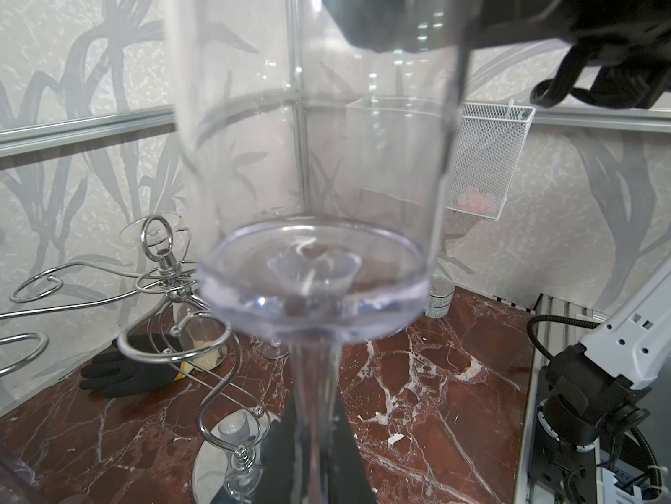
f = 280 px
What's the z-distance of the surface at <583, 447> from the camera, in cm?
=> Around 42.2 centimetres
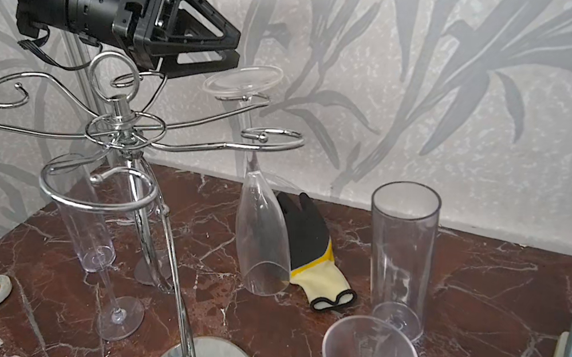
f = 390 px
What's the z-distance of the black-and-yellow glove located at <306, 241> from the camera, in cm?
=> Around 59.8 centimetres
